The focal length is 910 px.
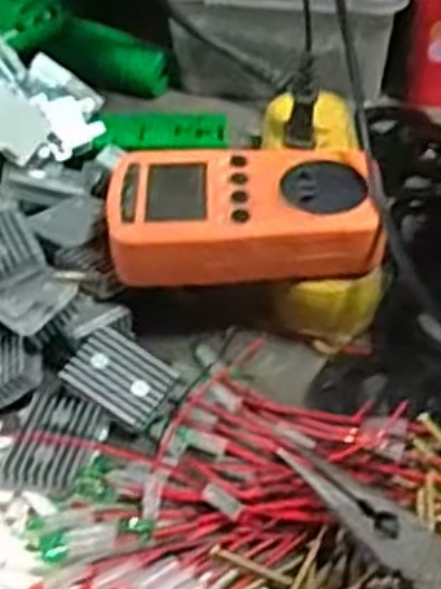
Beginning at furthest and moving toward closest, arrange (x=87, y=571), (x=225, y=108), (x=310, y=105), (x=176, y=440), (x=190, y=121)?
(x=225, y=108)
(x=190, y=121)
(x=310, y=105)
(x=176, y=440)
(x=87, y=571)

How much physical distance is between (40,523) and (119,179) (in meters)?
0.16

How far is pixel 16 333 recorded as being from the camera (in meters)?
0.43

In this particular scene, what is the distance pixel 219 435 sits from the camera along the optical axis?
41.9 centimetres

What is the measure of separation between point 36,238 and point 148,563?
167mm

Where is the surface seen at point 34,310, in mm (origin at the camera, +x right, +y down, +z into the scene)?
(-83, 7, 427)

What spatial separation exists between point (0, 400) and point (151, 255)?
0.305ft

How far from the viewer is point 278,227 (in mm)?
415

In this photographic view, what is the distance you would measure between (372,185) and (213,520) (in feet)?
0.56

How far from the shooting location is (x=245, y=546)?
0.37 meters

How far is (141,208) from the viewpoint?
0.42 m

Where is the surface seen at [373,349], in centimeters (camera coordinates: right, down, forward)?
(7.5, 2.7, 44.4)

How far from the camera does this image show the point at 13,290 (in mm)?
431

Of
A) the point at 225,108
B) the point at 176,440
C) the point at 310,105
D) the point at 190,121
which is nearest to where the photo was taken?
the point at 176,440

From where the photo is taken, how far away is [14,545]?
1.240 ft

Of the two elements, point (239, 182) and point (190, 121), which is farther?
point (190, 121)

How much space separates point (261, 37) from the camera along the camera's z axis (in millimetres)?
614

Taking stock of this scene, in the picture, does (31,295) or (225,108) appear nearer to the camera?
(31,295)

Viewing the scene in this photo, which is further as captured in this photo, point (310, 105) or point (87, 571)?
point (310, 105)

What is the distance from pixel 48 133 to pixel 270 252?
0.512ft

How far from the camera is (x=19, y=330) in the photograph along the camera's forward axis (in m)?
0.42

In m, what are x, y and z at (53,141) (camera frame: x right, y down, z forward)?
(-0.089, -0.083, 0.504)

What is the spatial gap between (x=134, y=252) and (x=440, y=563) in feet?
0.61
